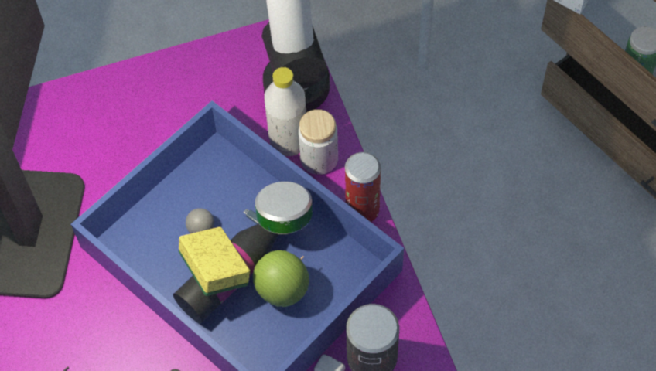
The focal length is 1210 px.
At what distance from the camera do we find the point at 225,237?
1813 mm

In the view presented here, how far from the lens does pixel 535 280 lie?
2862 mm

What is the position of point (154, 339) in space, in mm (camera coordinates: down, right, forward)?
(229, -258, 1801)

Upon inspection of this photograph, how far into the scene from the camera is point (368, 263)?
1.854m

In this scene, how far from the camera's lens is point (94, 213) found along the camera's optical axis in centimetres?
183.5

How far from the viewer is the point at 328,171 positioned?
193.3cm

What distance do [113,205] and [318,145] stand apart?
329 mm

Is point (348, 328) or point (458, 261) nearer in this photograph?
point (348, 328)

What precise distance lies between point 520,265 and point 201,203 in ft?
3.878

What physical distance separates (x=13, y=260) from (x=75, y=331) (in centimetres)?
15.8

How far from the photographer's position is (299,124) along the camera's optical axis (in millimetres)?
1865

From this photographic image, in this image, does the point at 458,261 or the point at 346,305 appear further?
the point at 458,261

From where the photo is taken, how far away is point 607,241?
9.553 ft

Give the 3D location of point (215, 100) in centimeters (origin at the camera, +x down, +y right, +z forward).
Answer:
(-14.2, -18.7, 201.9)

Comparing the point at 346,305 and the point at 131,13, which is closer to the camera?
the point at 346,305

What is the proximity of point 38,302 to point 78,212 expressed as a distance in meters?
0.158

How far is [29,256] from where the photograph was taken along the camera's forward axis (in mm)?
1865
